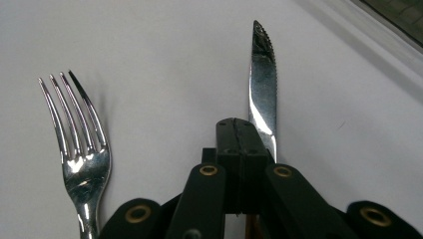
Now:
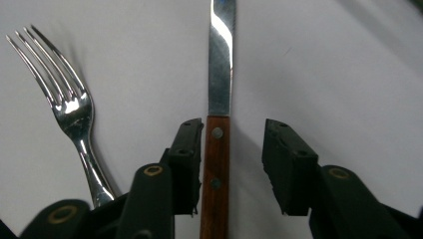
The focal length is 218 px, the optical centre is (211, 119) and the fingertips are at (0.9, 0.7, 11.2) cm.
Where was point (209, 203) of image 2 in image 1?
out of view
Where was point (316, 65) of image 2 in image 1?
[377, 144]
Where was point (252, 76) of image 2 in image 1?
[302, 149]
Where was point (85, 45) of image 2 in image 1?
[117, 96]
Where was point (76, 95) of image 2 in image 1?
[94, 149]
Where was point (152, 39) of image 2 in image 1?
[191, 97]
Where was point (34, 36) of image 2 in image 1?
[68, 82]
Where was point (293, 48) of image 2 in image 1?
[348, 122]
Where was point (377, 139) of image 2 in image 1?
out of view
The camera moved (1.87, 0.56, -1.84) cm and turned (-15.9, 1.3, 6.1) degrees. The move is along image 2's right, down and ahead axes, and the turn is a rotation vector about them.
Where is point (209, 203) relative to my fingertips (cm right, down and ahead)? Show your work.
Same point in image 1: out of view, so can't triangulate
Depth by eye ≈ 11.6 cm
Right of the camera = (x − centre x) × depth ÷ focal length = (209 − 211) × 11.6 ÷ 218 = -0.1 cm
Down from the camera = (y − centre y) × depth ÷ focal length = (203 − 119) × 11.6 ÷ 218 = 4.5 cm
Offset = (right, down, depth) − fingertips = (-0.1, 4.5, 11.6) − (0.9, 0.7, 11.2) = (-1.0, 3.8, 0.4) cm
Between the fingers? no
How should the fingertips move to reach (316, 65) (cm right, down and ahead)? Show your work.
Same point in image 1: (377, 144)
Lens distortion: small
With the camera's turn undone = (377, 144) rotated by (15.9, -1.3, -6.1) degrees = (371, 66)
Shift in x = 371 − 316 = 55 px
Pixels from centre = 371 − 211 = 160 px
Depth = (focal length × move right − pixels from centre × move ahead) ÷ shift = (218 × 1.87 − 160 × (-1.84)) ÷ 55 = (407.66 − (-294.4)) ÷ 55 = 702.06 ÷ 55 = 12.8 cm
Right of the camera = (x − centre x) × depth ÷ focal length = (316 − 211) × 12.8 ÷ 218 = 6.2 cm
Down from the camera = (y − centre y) × depth ÷ focal length = (65 − 119) × 12.8 ÷ 218 = -3.2 cm
Offset = (right, down, depth) − fingertips = (6.2, -3.2, 12.8) − (0.9, 0.7, 11.2) = (5.3, -3.9, 1.6) cm
Between the fingers? no
